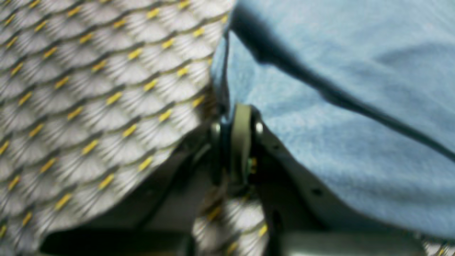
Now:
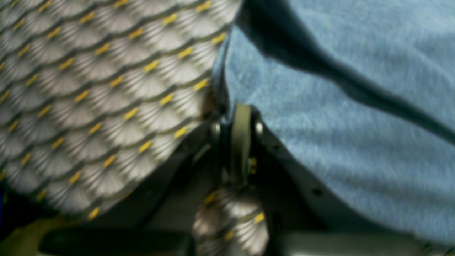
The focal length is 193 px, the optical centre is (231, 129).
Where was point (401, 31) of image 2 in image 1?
hidden
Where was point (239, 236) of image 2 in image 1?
out of view
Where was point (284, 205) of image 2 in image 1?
on the gripper
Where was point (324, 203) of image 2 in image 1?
on the gripper
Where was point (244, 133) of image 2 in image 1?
moved
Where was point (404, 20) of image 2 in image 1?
hidden
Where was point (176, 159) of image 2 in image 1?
on the gripper
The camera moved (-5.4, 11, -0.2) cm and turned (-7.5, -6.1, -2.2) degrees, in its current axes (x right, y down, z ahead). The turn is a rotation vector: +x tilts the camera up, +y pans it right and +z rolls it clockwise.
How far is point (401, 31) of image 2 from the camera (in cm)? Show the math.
In image 1: hidden, so can't triangulate
Depth by eye: about 13.7 cm
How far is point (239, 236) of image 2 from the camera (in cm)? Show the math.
In image 1: out of view, so can't triangulate
Depth by eye: about 14.1 cm
